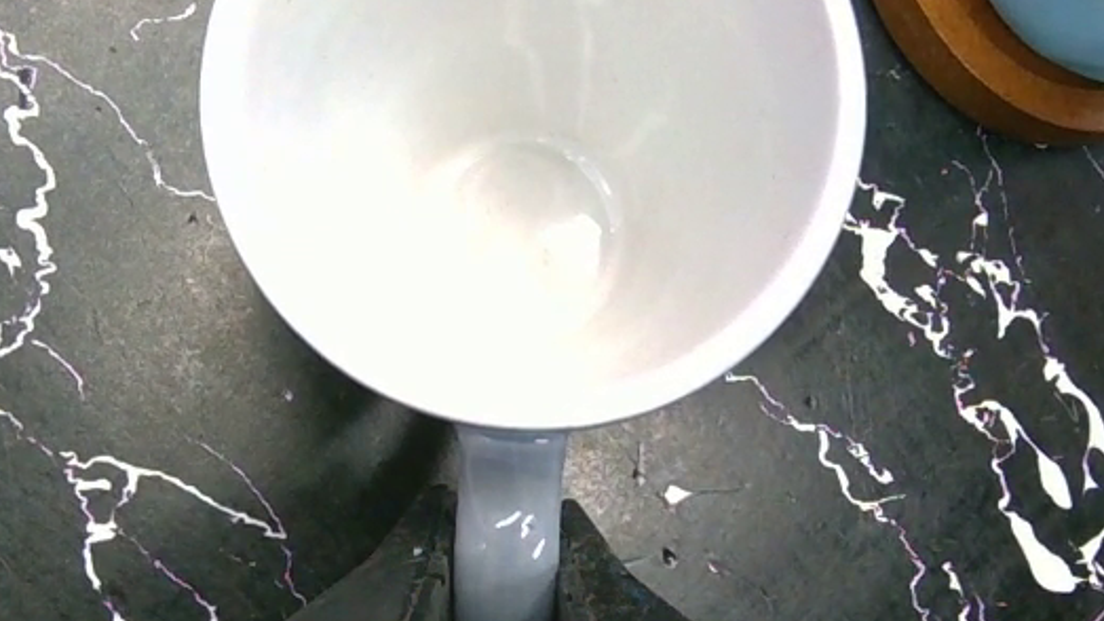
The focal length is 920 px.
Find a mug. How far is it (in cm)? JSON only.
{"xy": [530, 81], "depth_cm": 12.0}
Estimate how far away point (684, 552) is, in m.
0.194
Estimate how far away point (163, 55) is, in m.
0.169
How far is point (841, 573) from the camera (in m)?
0.204
